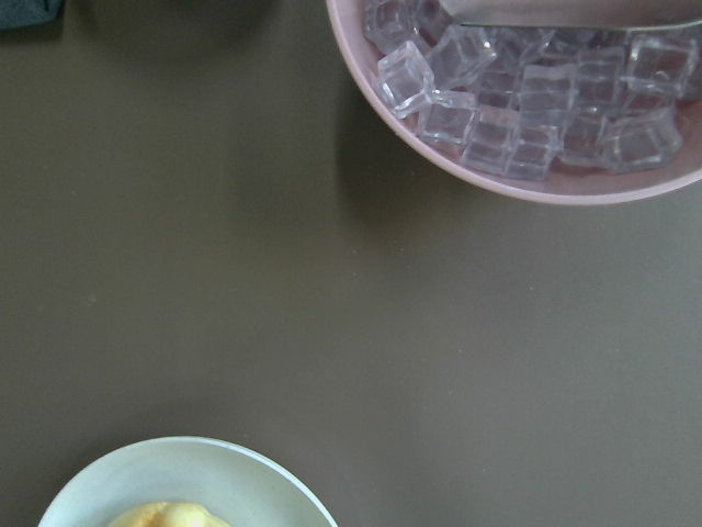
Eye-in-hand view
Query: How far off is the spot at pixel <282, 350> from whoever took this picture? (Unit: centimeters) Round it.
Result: 34
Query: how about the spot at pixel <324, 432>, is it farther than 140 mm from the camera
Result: Yes.
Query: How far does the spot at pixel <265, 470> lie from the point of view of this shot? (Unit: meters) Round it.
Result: 0.31
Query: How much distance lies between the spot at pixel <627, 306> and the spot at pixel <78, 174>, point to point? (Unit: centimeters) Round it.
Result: 38
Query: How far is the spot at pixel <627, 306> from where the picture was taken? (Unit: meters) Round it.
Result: 0.32
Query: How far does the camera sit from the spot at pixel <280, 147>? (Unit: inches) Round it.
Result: 13
